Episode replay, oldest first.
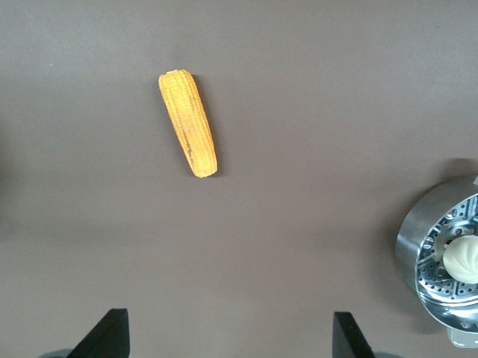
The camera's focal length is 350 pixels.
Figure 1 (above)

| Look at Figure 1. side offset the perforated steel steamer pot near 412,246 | 24.7 cm to the right |
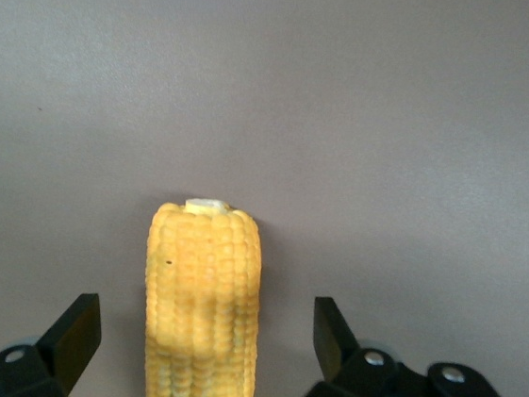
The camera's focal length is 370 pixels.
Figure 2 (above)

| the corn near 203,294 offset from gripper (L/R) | 0.1 cm to the left |
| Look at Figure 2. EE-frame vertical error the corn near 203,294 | 1.5 cm up |
